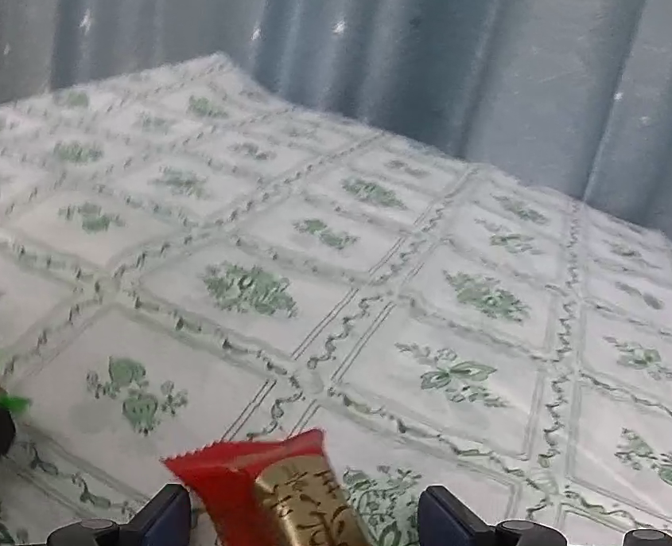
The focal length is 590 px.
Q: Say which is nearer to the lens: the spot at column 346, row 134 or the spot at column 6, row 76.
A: the spot at column 346, row 134
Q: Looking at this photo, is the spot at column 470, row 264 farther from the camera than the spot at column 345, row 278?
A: yes
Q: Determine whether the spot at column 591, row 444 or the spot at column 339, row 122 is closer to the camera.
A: the spot at column 591, row 444
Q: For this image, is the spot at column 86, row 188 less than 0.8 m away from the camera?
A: yes
